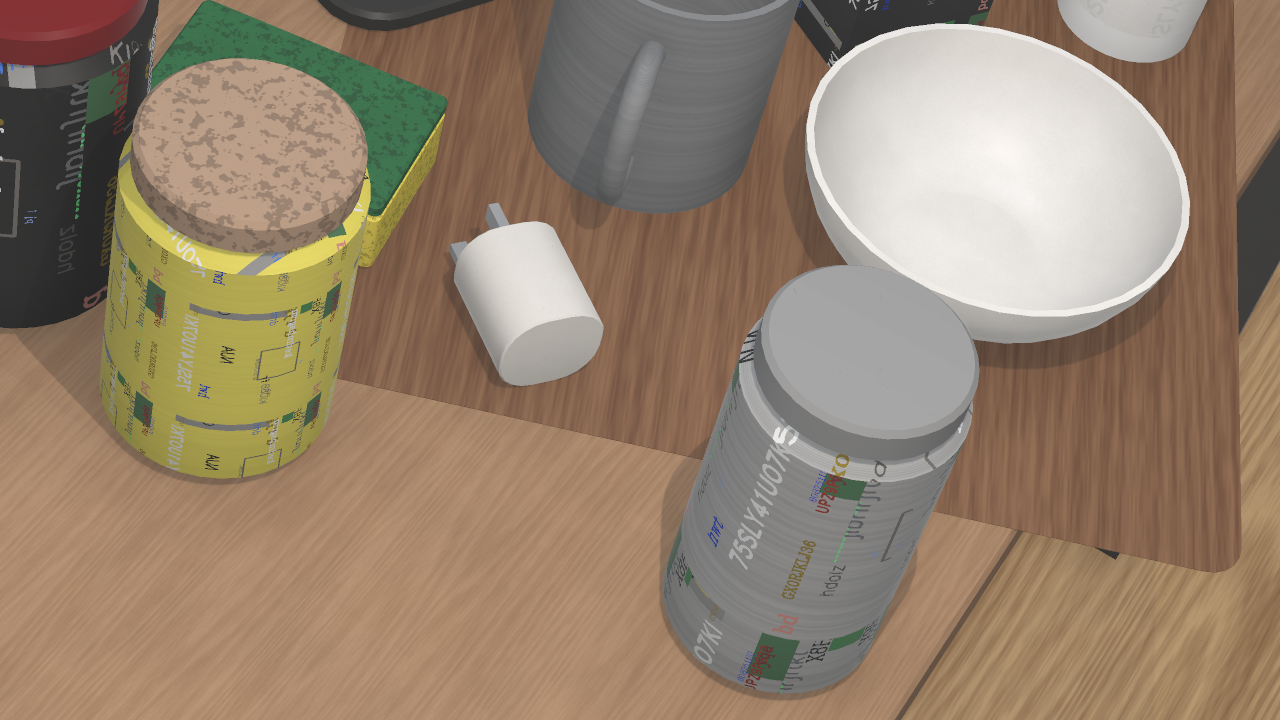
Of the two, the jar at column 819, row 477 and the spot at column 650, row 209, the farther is the spot at column 650, row 209.
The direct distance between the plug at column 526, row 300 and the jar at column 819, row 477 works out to 17.8 cm.
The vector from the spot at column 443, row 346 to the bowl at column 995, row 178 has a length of 24.9 cm.
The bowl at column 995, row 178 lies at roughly 119.2 cm from the camera.
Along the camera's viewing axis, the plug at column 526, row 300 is 106.0 cm out.
